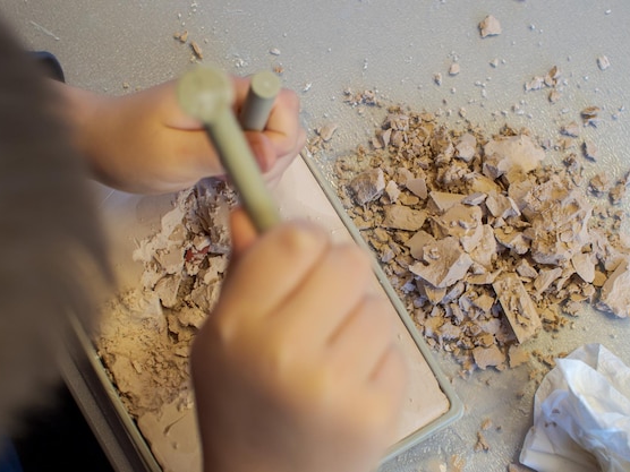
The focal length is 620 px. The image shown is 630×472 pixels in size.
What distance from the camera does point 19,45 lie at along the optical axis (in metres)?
0.27

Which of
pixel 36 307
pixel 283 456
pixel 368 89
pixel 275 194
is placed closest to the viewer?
pixel 36 307

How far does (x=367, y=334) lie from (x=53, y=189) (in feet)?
0.49

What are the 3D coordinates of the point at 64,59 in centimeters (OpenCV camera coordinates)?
(-26, -18, 65)

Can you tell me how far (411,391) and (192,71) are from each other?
365mm

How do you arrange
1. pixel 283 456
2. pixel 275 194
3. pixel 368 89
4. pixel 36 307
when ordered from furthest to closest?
pixel 368 89 → pixel 275 194 → pixel 283 456 → pixel 36 307

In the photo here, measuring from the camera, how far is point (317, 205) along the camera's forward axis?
56 centimetres

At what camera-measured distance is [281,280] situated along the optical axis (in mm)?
272

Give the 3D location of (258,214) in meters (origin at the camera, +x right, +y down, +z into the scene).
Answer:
(-0.02, -0.01, 0.27)

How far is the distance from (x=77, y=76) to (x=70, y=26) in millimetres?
59

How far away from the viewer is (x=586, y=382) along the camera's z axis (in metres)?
0.57

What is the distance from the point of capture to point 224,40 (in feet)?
2.17

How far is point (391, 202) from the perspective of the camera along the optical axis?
602 millimetres

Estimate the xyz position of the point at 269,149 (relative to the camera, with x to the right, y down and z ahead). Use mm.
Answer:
(-28, -52, 376)

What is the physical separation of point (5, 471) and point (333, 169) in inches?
15.1

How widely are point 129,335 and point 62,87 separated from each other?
205mm

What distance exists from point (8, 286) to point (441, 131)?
0.48m

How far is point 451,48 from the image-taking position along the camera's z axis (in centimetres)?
68

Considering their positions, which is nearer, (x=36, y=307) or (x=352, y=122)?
(x=36, y=307)

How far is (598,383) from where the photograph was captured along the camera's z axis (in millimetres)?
566

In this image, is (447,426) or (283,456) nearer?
(283,456)

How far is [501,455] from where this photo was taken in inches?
23.1

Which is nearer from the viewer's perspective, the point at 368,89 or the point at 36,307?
the point at 36,307
